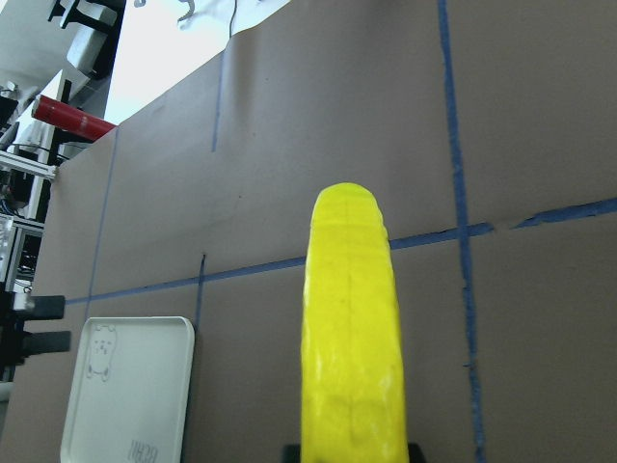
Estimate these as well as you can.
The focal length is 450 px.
Roughly how far is the spot at pixel (470, 210) from the long bright yellow banana located at (349, 327) in the actual scene, in mm? Write numbers in words. three hundred five millimetres
In the actual world, the spot at pixel (34, 446) is how far from the spot at pixel (469, 336), in mm? Write numbers in words. nine hundred eighty-four millimetres
Can you tell if the long bright yellow banana located at (349, 327) is closer to the camera than the spot at pixel (361, 130)? Answer yes or no. yes
Tell me how far into the scene the spot at pixel (138, 326) sits, measured from the camera. (in mm) Write numbers in words. seven hundred forty-seven millimetres
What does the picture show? A long, rounded yellow object is seen close up above a brownish surface marked with blue lines, with a shallow white tray and some equipment to the left.
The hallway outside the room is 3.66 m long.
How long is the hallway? 3.66 m
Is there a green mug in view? No, there is no green mug in view.
